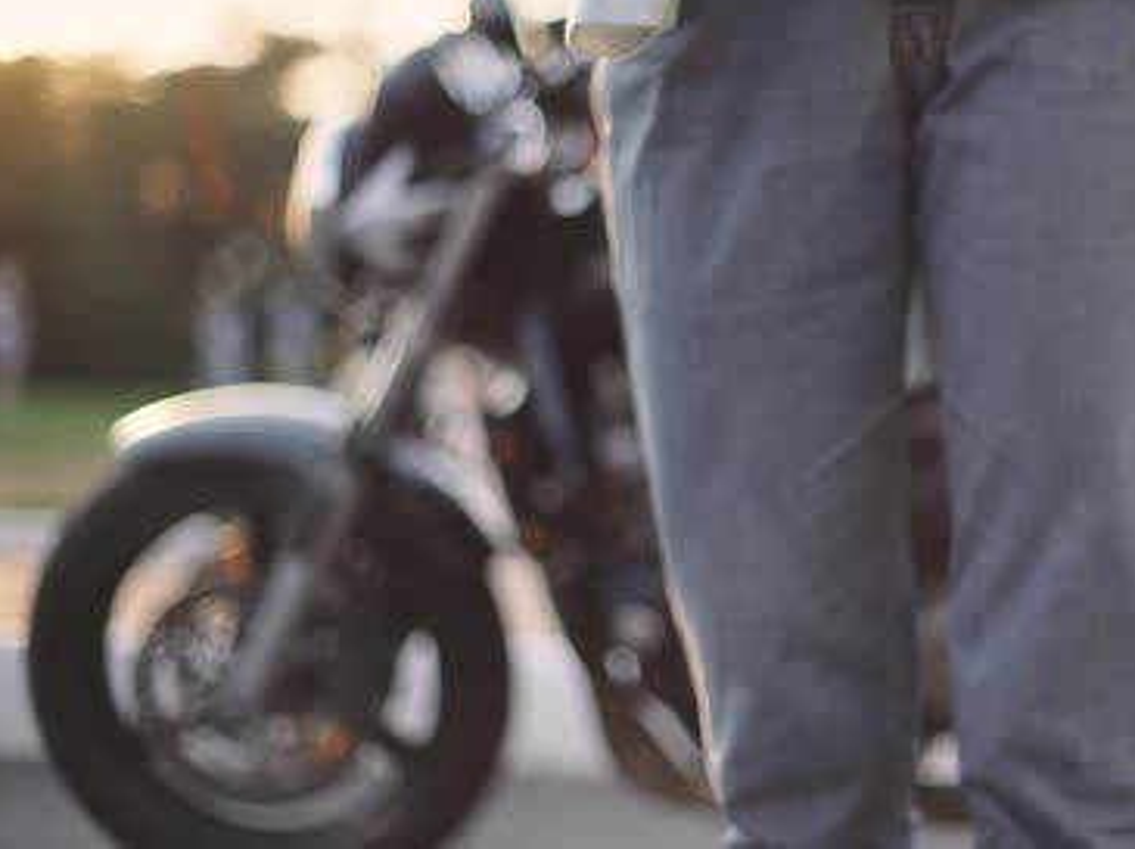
Q: Verify: the spot at pixel (x=1089, y=352) has smaller depth from the camera than the front fender. (Y/N)
A: Y
Q: What's the range from the camera to the spot at pixel (x=104, y=667)?
A: about 12.1ft
Q: Less than 30ft from the camera: is that where the front fork is? (Y/N)
A: Y
Q: How far is the spot at pixel (x=551, y=287) from where the picture was taken?
A: about 11.8ft
Q: Where along the depth axis is the spot at pixel (x=421, y=607), counting from the camera?
A: about 11.9ft
